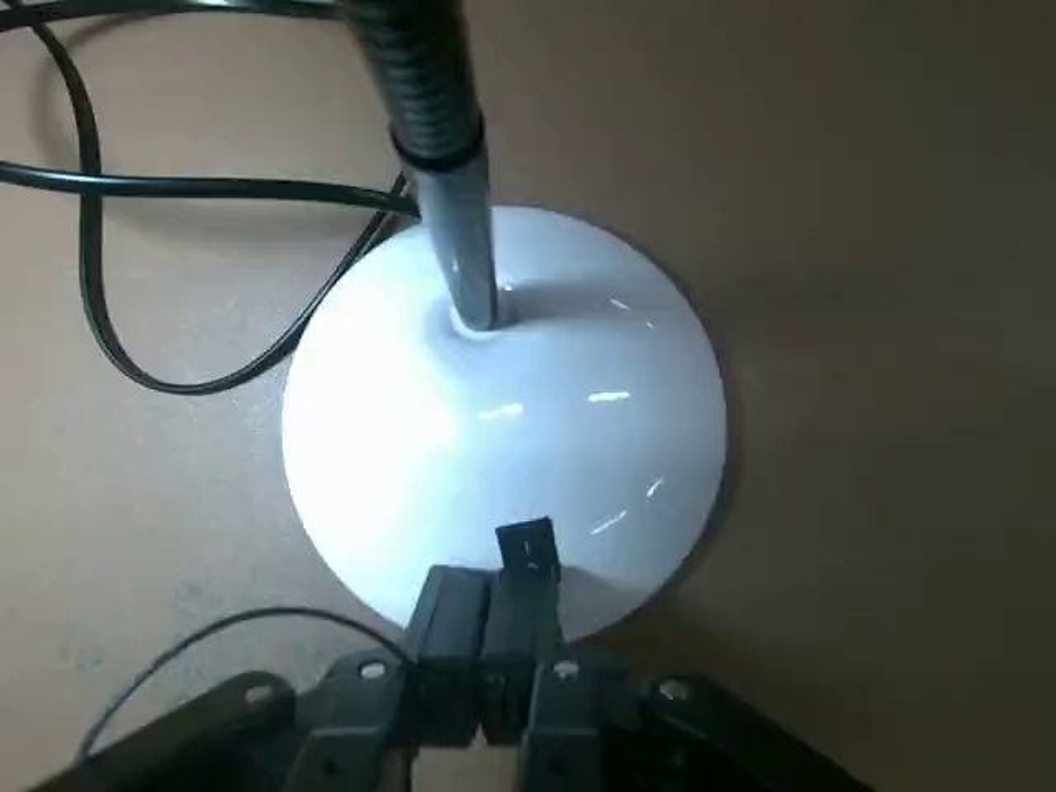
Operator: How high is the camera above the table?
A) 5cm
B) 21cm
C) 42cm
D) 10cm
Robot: B
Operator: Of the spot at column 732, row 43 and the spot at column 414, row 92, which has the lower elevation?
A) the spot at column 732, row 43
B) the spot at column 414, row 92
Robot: A
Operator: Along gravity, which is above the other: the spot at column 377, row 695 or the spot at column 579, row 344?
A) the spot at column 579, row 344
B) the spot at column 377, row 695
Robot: B
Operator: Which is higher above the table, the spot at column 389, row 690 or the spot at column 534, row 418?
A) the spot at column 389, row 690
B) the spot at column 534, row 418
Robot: A
